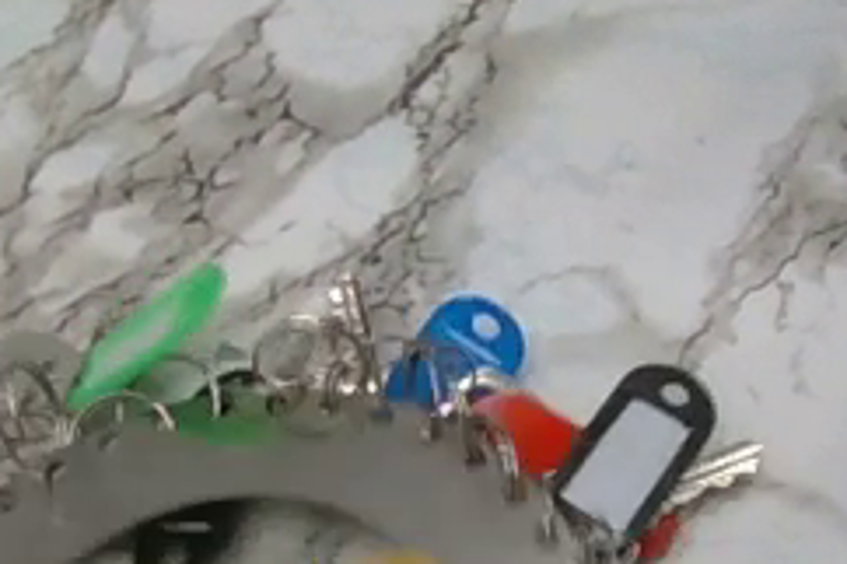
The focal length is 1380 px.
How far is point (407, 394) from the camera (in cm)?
28.1
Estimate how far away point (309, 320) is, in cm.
30.7
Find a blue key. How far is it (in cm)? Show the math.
Location: (474, 338)
Opposite edges: (392, 369), (517, 324)
Apparent span = √((517 - 392)² + (369 - 324)²) = 133 px
Actual span ≈ 2.9 cm
Depth = focal length · actual span / apparent span = 1380 · 2.9 / 133 = 30.1 cm
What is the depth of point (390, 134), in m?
0.346
